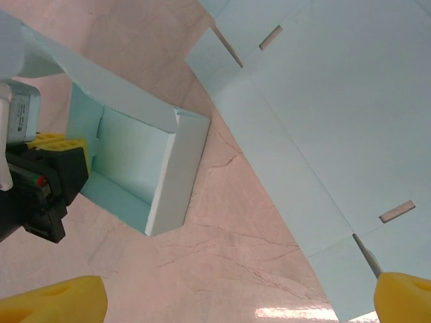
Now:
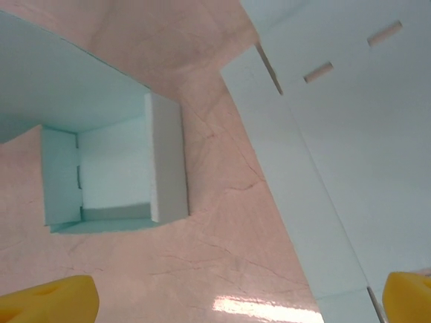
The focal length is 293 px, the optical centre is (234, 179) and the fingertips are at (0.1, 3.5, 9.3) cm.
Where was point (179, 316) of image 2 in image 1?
[189, 302]
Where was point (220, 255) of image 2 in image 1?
[214, 233]
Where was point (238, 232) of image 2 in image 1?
[227, 208]
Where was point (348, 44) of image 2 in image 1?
[292, 5]
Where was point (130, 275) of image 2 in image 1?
[141, 271]
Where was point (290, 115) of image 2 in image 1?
[253, 84]
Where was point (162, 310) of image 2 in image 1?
[173, 300]
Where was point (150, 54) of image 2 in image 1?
[128, 62]
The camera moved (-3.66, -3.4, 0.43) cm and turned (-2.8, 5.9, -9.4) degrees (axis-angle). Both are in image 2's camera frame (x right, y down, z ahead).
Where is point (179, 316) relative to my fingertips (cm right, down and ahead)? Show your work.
Match in image 1: (189, 302)
Lens distortion: small
Without the rotation = (189, 302) rotated by (2.8, -5.9, 9.4) degrees = (140, 277)
Parallax in x = 140 - 179 = -39 px
Pixels from centre = 140 - 234 = -94 px
Depth = (focal length * move right - pixels from centre * move ahead) / parallax = (293 * (-3.66) - (-94) * 0.43) / (-39) = (-1072.38 - (-40.42)) / (-39) = -1031.96 / (-39) = 26.5 cm
Right of the camera ~ -5.0 cm
Down from the camera ~ 12.5 cm
Offset = (right, down, depth) - fingertips = (-5.0, 12.5, 26.5) - (0.1, 3.5, 9.3) = (-5.1, 9.0, 17.2) cm
Would closing now pinch that exact spot? no
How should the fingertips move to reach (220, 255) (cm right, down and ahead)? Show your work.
Match in image 1: (214, 233)
Lens distortion: small
Without the rotation = (214, 233) rotated by (2.8, -5.9, 9.4) degrees = (176, 213)
Parallax in x = 176 - 220 = -44 px
Pixels from centre = 176 - 234 = -58 px
Depth = (focal length * move right - pixels from centre * move ahead) / parallax = (293 * (-3.66) - (-58) * 0.43) / (-44) = (-1072.38 - (-24.94)) / (-44) = -1047.44 / (-44) = 23.8 cm
Right of the camera = (x - centre x) * depth / focal length = (220 - 234) * 23.8 / 293 = -1.1 cm
Down from the camera = (y - centre y) * depth / focal length = (255 - 179) * 23.8 / 293 = 6.2 cm
Offset = (right, down, depth) - fingertips = (-1.1, 6.2, 23.8) - (0.1, 3.5, 9.3) = (-1.2, 2.7, 14.5) cm
Would closing now pinch that exact spot? no
